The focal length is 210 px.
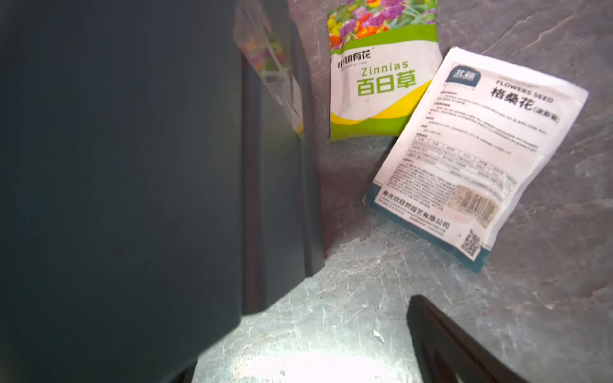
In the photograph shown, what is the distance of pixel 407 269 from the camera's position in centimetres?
19.1

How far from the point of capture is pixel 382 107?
0.733 feet

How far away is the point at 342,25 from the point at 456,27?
0.12m

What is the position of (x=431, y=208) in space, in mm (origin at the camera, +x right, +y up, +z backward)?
(110, -16, -184)

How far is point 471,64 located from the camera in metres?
0.20

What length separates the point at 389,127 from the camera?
21.9cm

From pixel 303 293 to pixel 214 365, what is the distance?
4.67 inches

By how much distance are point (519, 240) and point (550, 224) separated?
25 millimetres

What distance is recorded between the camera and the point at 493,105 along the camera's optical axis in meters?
0.19

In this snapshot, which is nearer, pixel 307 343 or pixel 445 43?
pixel 307 343

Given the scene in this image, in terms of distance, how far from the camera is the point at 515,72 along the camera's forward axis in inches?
7.56

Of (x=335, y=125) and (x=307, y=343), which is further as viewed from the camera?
(x=335, y=125)

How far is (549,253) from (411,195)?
0.11 m

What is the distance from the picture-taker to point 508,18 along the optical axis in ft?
0.68

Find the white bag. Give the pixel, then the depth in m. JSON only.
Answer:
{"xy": [481, 149], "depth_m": 0.183}

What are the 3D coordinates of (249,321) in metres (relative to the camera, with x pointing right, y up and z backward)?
(-0.055, -0.127, -0.220)

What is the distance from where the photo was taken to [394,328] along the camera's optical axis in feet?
0.60
